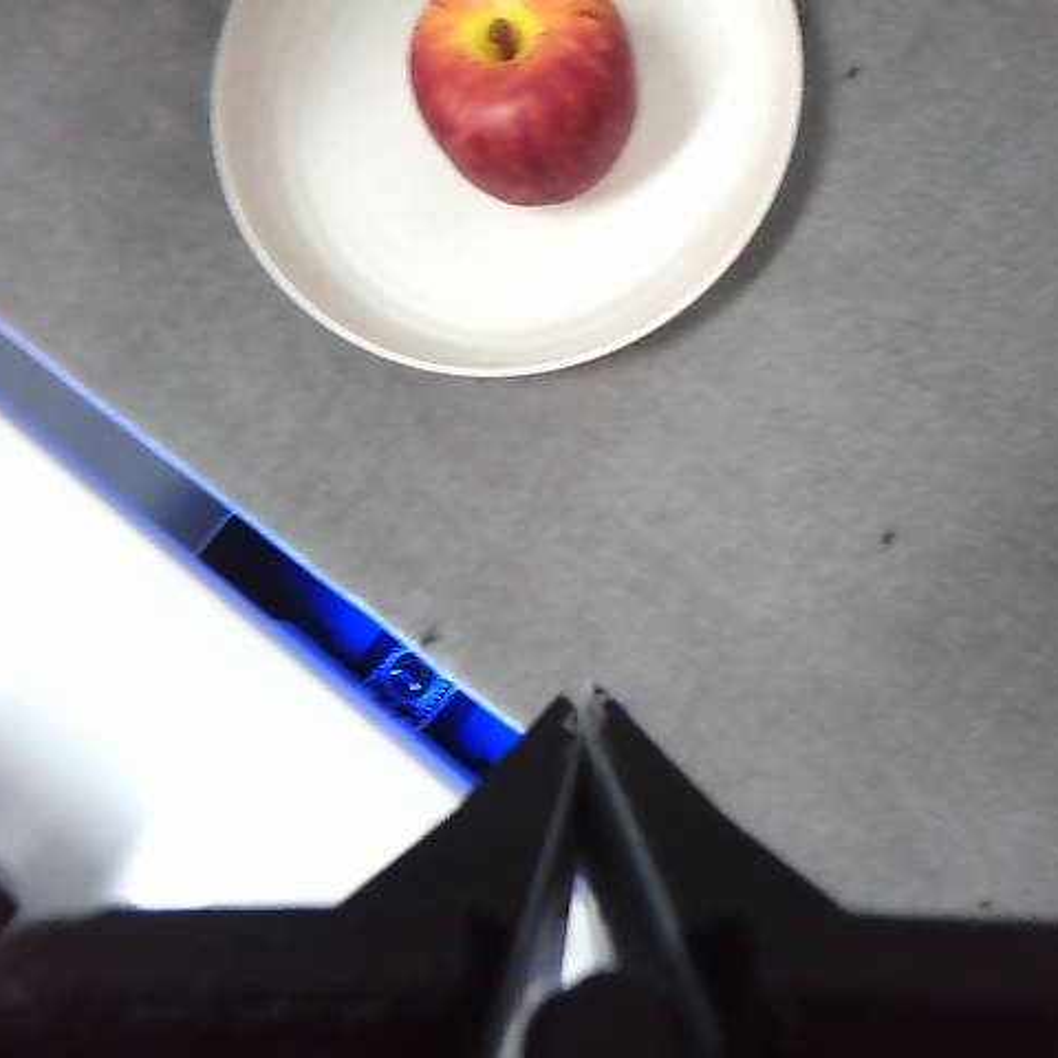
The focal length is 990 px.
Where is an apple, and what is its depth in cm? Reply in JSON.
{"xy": [525, 82], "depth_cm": 29.5}
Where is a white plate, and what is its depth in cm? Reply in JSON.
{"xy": [452, 281], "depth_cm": 35.3}
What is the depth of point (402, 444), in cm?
35.6
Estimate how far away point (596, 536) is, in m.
0.349
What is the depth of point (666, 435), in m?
0.350
